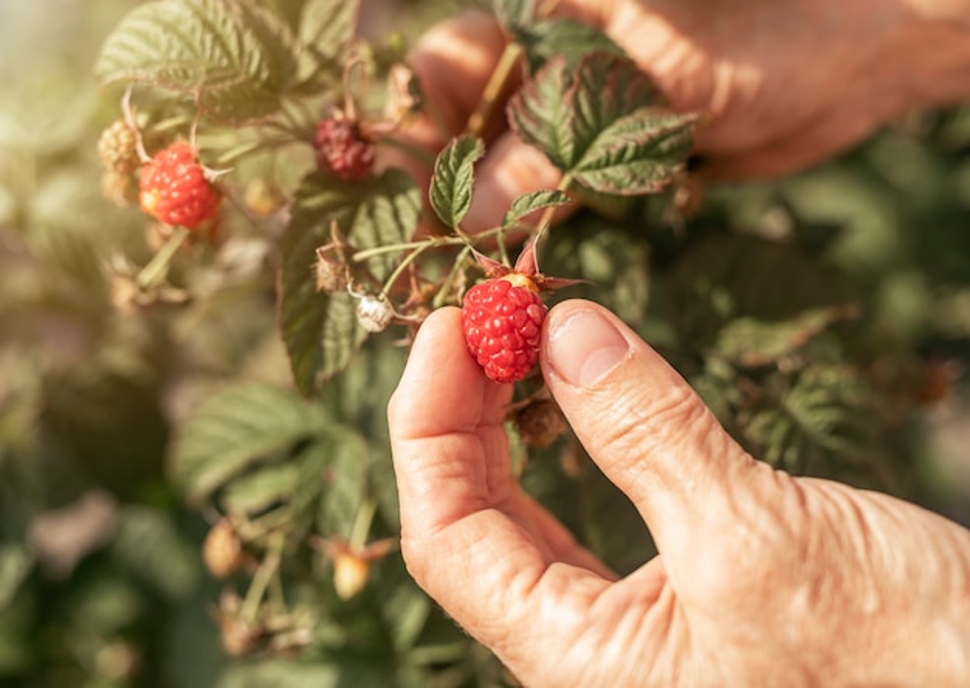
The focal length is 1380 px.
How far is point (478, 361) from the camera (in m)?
0.303
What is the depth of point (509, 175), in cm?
38.8
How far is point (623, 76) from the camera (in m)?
0.352
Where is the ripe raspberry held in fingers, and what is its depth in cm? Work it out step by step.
Location: (507, 316)
Edges: (495, 380), (530, 244)
Apparent size = √((530 - 495)² + (380 - 244)²) = 140 px
True size ≈ 3.0 cm
Depth = focal length · true size / apparent size = 1380 · 3.0 / 140 = 29.6 cm
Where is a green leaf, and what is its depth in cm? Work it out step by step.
Location: (309, 230)
Edges: (296, 385), (388, 171)
Apparent size = √((388 - 296)² + (385 - 171)²) = 233 px
True size ≈ 5.6 cm
Depth = focal length · true size / apparent size = 1380 · 5.6 / 233 = 33.2 cm
